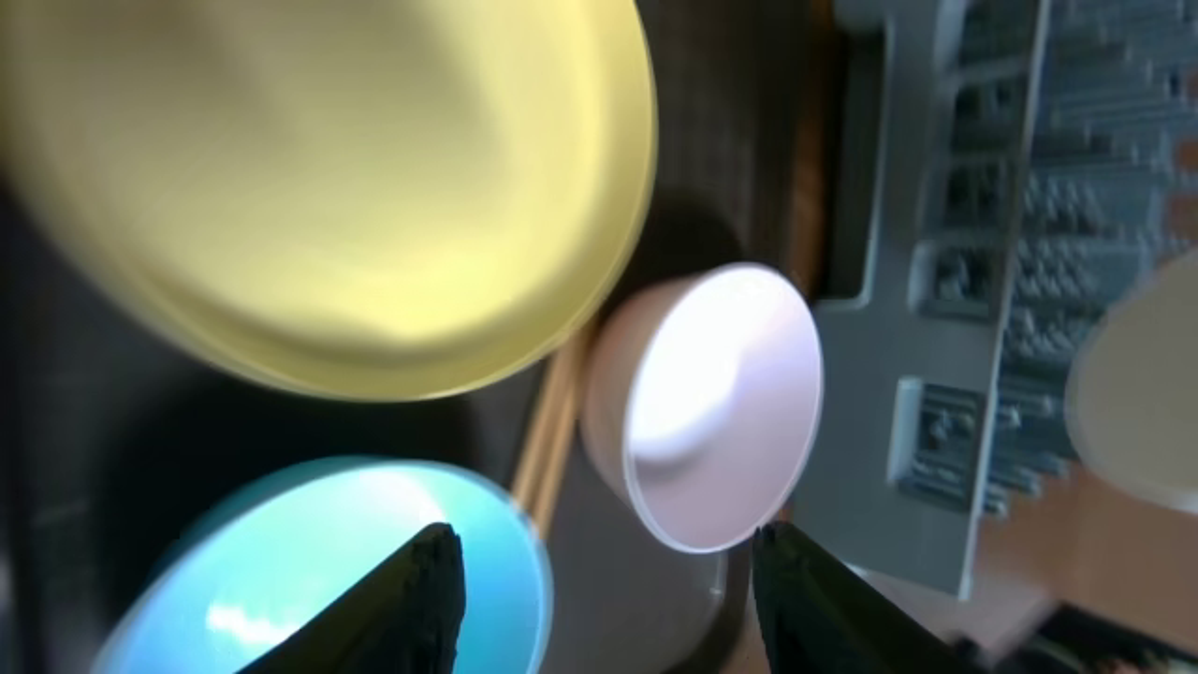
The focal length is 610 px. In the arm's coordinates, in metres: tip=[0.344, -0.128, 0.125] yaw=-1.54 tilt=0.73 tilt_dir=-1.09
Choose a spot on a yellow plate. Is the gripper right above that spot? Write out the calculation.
Yellow plate: pixel (339, 178)
Going straight down, the gripper lands at: (363, 399)
Gap right in the picture ≈ 0.002 m
Gap up in the picture ≈ 0.066 m
Picture right, in the arm's axes = (cos(yaw), sin(yaw)) = (cos(-1.54), sin(-1.54)) = (0.031, -1.000)
Picture up, in the arm's axes = (-sin(yaw), cos(yaw)) = (1.000, 0.031)
Move = gap right · picture right + gap up · picture up = 0.002 · (0.031, -1.000) + 0.066 · (1.000, 0.031) = (0.066, 0.000) m
Target = tip + move = (0.344, -0.128) + (0.066, 0.000) = (0.410, -0.128) m
Length of the move = √(0.066² + 0.000²) = 0.066 m
Lined up (within 0.02 m)? 0.066 ≥ 0.02, so no
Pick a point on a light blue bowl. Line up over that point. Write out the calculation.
Light blue bowl: pixel (306, 530)
Going straight down, the gripper lands at: (363, 399)
Gap right in the picture ≈ -0.015 m
Gap up in the picture ≈ -0.044 m
Picture right, in the arm's axes = (cos(yaw), sin(yaw)) = (cos(-1.54), sin(-1.54)) = (0.031, -1.000)
Picture up, in the arm's axes = (-sin(yaw), cos(yaw)) = (1.000, 0.031)
Move = gap right · picture right + gap up · picture up = -0.015 · (0.031, -1.000) + (-0.044) · (1.000, 0.031) = (-0.044, 0.014) m
Target = tip + move = (0.344, -0.128) + (-0.044, 0.014) = (0.300, -0.114) m
Length of the move = √((-0.044)² + 0.014²) = 0.046 m
Already lined up (within 0.02 m)? 0.046 ≥ 0.02, so no
